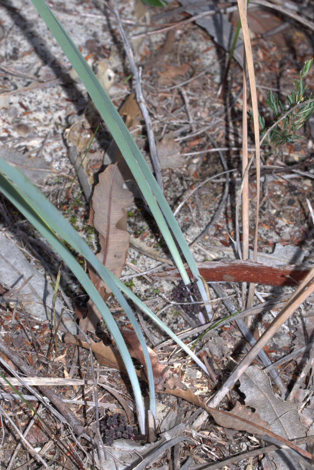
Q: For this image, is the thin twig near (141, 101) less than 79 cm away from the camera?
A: Yes
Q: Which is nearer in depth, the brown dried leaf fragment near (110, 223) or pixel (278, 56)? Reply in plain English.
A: The brown dried leaf fragment near (110, 223), I think.
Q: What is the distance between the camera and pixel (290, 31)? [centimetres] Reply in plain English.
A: I'd estimate 46.3 cm.
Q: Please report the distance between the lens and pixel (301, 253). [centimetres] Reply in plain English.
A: I'd estimate 34.5 cm.
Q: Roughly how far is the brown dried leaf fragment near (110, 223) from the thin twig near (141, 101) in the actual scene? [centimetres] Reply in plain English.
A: Just about 9.9 cm.
